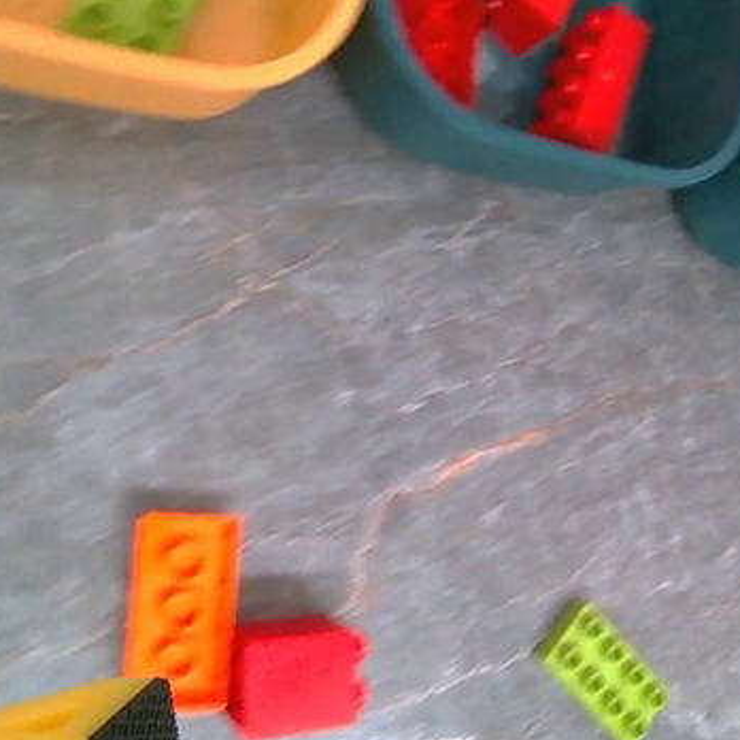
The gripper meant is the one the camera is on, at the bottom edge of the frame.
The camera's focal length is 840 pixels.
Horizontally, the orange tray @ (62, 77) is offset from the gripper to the left.
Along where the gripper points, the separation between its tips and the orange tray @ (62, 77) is 184 mm.
